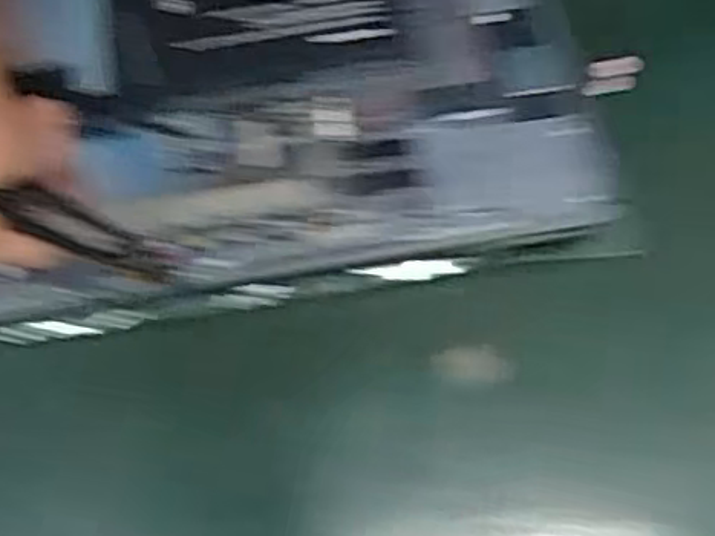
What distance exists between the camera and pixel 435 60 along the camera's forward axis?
293mm

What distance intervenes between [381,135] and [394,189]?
0.060ft

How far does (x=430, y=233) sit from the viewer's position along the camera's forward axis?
271 mm

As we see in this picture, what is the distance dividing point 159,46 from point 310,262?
89 millimetres

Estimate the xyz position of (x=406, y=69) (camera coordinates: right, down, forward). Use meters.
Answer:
(0.015, -0.063, 0.291)

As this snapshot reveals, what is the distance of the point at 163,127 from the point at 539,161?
0.11 metres

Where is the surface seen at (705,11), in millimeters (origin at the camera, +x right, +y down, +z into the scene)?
(203, -152, 559)

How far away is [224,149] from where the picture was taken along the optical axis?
10.96 inches

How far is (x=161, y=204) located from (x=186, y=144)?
2.1 cm

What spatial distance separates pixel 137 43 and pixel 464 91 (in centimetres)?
10.5

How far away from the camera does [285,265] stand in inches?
10.39

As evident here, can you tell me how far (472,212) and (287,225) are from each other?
5.4 cm

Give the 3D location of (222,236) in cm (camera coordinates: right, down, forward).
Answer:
(-4.0, -0.9, 27.0)

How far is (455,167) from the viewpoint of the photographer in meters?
0.28

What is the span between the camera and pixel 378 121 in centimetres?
28.3

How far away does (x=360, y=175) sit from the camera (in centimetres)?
27.8

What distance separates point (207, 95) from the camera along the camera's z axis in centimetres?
28.4

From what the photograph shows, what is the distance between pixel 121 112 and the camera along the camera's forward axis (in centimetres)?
27.8
